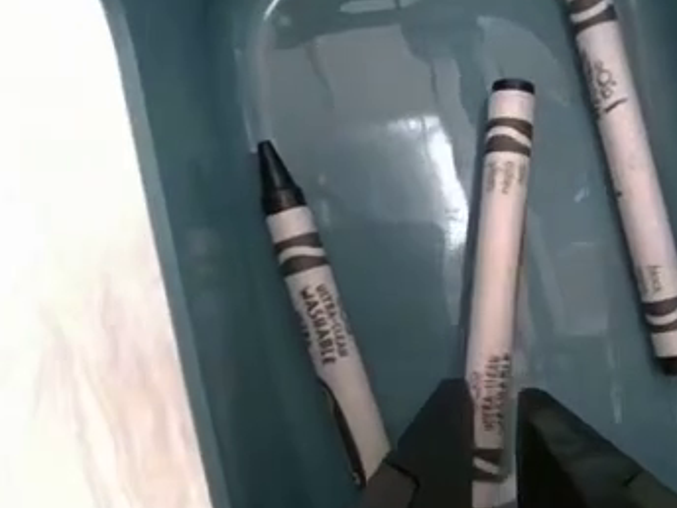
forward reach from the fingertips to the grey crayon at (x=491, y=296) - 1.3 cm
